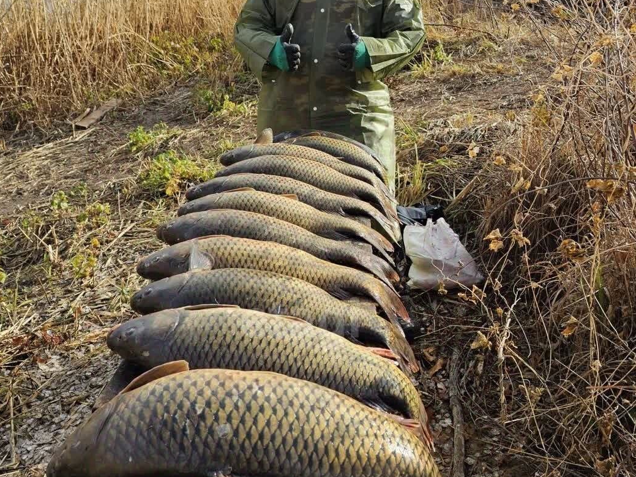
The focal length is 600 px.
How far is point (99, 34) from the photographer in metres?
7.93

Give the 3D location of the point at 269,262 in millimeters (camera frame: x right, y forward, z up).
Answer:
(-219, 2726, -108)

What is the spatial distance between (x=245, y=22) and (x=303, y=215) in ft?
7.51

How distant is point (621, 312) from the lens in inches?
116

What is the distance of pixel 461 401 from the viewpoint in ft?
10.3

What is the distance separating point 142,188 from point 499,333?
150 inches

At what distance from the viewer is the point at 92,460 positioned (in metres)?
1.69

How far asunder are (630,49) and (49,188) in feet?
17.9

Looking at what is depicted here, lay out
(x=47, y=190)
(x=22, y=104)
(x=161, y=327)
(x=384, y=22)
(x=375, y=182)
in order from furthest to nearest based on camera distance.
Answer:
(x=22, y=104)
(x=47, y=190)
(x=384, y=22)
(x=375, y=182)
(x=161, y=327)

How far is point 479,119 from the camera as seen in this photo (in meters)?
5.90

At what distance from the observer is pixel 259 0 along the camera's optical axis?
15.6 feet

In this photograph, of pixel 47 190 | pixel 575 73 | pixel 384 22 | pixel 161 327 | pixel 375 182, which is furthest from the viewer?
pixel 47 190

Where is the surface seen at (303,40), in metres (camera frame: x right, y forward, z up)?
(-0.11, 4.56, 1.50)

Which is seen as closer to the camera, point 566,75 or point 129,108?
point 566,75

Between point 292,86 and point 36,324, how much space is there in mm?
2506

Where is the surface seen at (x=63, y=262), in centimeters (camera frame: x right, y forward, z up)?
(-196, 460, -19)

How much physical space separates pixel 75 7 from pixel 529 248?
6.56 meters

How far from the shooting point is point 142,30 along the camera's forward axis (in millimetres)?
8631

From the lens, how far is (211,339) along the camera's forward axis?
2098 millimetres

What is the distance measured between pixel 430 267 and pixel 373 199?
61 centimetres

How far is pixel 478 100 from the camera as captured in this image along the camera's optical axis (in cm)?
702

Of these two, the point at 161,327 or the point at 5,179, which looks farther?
the point at 5,179
